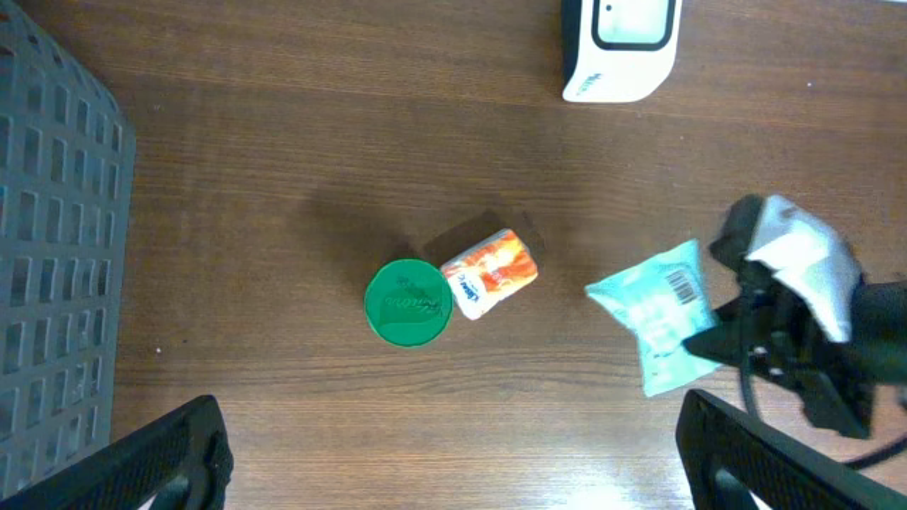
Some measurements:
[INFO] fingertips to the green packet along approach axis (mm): 220
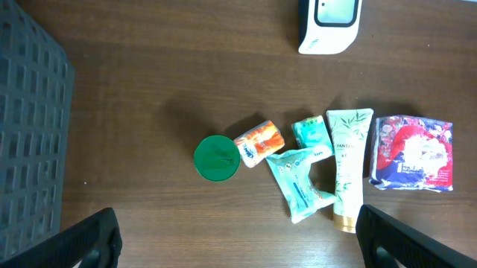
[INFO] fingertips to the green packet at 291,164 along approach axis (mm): 267
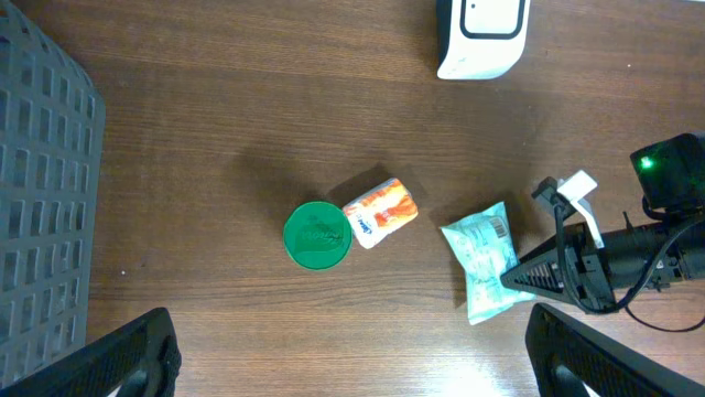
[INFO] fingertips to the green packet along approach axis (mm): 283
